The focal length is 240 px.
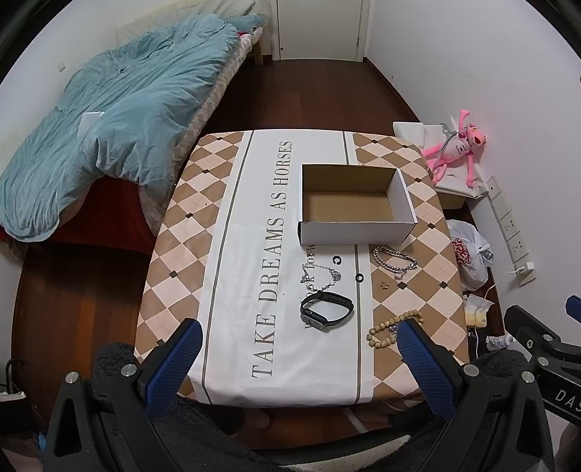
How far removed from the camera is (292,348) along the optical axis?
0.31 meters

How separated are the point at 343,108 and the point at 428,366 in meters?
1.64

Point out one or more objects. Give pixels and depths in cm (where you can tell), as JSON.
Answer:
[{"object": "tiny gold stud", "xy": [384, 285], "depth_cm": 35.0}, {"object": "patterned table", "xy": [227, 259], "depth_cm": 38.4}, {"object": "thin silver bracelet", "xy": [320, 276]}, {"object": "black watch band", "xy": [326, 311]}, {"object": "blue quilt", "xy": [115, 120], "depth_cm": 39.4}, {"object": "open empty cardboard box", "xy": [354, 205], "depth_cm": 42.7}]

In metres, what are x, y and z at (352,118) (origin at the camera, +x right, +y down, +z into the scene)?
(0.385, -0.756, 1.342)

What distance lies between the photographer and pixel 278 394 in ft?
0.91

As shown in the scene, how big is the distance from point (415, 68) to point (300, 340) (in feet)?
5.42

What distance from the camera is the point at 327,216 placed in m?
0.42

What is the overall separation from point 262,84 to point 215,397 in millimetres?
2015

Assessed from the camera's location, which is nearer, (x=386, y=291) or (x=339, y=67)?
(x=386, y=291)

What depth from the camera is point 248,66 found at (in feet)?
6.29

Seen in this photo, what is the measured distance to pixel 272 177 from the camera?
1.549 feet

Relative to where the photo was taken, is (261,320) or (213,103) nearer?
(261,320)

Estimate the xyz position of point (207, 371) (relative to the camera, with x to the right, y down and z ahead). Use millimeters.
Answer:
(-124, 197, 292)

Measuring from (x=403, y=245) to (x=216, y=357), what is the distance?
0.36 metres

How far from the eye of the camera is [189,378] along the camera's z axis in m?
0.28

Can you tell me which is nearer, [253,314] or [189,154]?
[253,314]

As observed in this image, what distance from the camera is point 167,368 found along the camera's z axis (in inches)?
2.79

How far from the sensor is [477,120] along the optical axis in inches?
27.06
